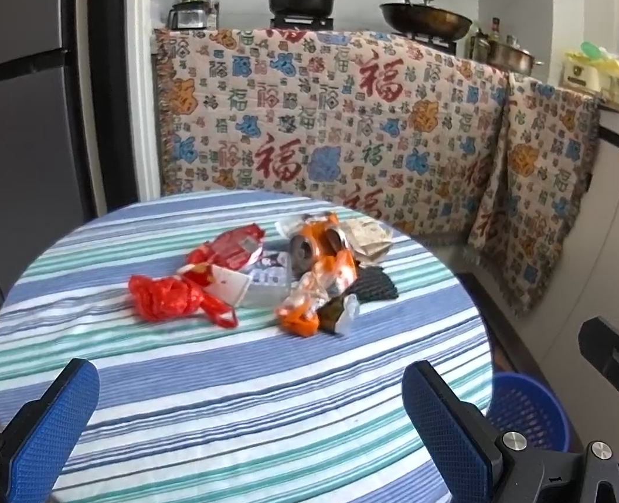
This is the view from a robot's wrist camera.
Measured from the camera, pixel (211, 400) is 301 mm away.
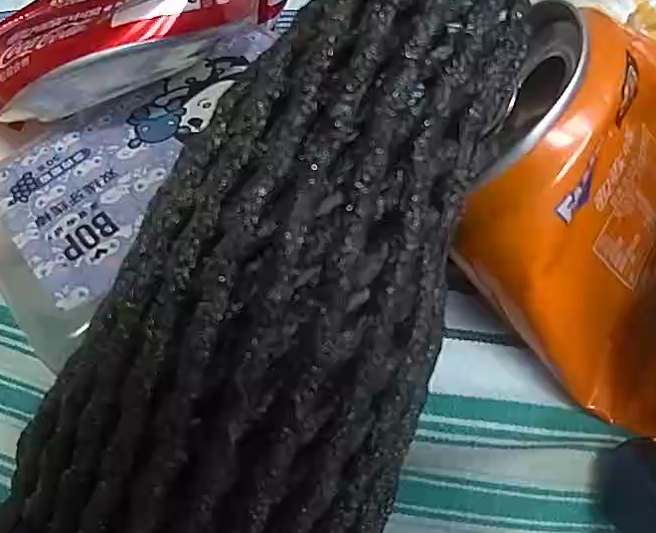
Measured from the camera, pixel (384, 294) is 75 mm away.
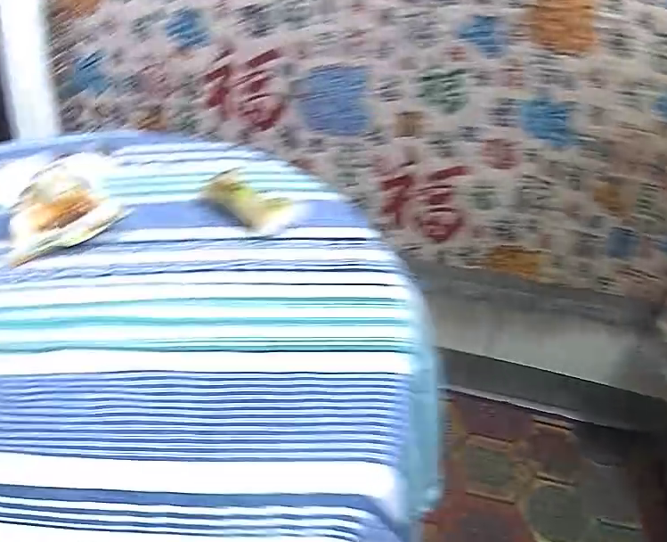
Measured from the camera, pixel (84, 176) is 326 mm away.
